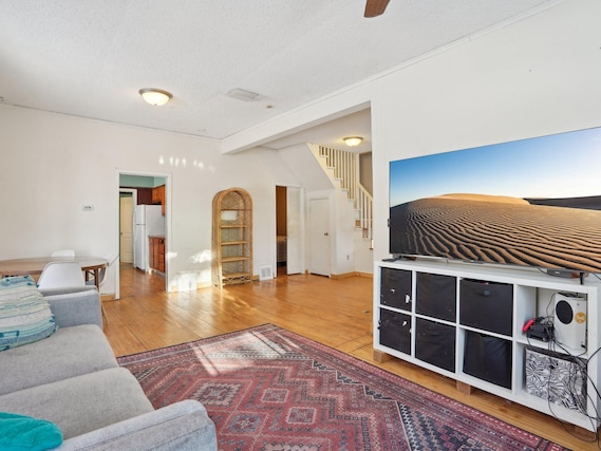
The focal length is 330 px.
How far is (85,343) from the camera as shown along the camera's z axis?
195cm

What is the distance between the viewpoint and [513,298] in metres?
2.05

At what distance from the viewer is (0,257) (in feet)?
13.7

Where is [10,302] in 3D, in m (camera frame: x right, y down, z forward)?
(-1.79, 0.47, 1.99)

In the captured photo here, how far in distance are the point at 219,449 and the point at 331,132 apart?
4.78 metres

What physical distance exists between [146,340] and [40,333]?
1.38 m

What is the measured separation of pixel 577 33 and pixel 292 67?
2165mm

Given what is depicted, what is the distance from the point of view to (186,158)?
5.72 metres

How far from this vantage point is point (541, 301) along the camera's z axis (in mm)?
2233

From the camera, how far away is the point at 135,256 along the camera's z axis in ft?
27.7

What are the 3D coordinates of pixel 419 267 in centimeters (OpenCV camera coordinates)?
(90, 32, 253)

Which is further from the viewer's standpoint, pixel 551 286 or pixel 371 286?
pixel 371 286

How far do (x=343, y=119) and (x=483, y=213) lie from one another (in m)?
2.97

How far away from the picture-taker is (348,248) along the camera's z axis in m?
7.16

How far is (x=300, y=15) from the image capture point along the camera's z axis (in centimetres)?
244

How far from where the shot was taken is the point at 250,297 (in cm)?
514

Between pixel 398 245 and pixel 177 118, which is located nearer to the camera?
pixel 398 245

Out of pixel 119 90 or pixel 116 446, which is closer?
pixel 116 446

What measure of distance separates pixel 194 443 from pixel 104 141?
17.1 ft

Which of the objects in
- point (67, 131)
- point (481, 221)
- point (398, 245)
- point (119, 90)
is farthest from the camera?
point (67, 131)

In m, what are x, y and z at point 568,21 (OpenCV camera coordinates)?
(1.76, -1.34, 2.22)

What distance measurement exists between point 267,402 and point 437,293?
1404mm

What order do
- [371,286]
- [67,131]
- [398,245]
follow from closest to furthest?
[398,245] → [67,131] → [371,286]
